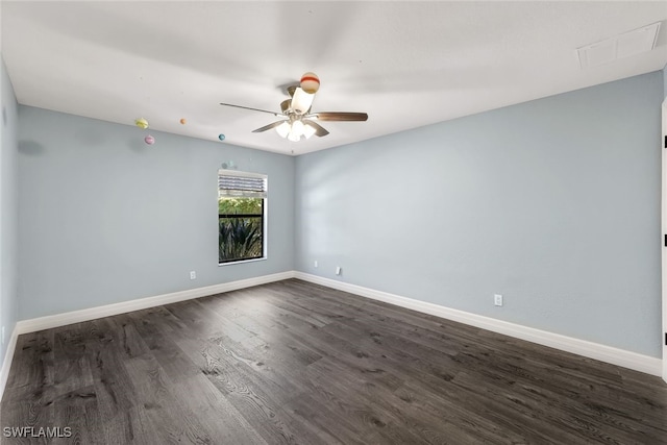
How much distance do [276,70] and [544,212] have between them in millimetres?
2917

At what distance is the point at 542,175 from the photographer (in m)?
2.77

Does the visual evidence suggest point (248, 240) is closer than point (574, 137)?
No

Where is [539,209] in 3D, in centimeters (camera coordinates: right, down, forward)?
(213, -13, 279)

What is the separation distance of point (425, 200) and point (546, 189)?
129 centimetres

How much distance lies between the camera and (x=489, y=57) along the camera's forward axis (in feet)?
6.80

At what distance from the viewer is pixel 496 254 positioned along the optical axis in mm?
3068

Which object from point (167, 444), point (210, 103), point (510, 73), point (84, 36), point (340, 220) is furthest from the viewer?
point (340, 220)

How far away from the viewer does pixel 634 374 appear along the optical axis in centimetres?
224

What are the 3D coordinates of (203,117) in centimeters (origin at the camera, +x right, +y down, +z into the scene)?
(-159, -129, 330)

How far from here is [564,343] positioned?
2.63 meters

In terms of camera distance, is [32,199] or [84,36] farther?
[32,199]

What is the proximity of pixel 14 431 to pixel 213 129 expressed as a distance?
3387mm

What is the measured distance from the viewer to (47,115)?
308 centimetres

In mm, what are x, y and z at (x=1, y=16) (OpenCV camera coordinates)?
(-2007, -1248, 1630)

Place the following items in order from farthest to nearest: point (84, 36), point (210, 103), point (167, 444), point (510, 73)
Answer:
1. point (210, 103)
2. point (510, 73)
3. point (84, 36)
4. point (167, 444)

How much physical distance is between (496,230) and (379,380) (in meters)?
2.10

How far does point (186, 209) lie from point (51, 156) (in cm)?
154

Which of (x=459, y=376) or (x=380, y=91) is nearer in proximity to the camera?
(x=459, y=376)

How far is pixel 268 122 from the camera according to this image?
344cm

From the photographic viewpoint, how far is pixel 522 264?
9.49 feet

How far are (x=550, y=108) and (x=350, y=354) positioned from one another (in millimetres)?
3144

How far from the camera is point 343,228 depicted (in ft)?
15.4
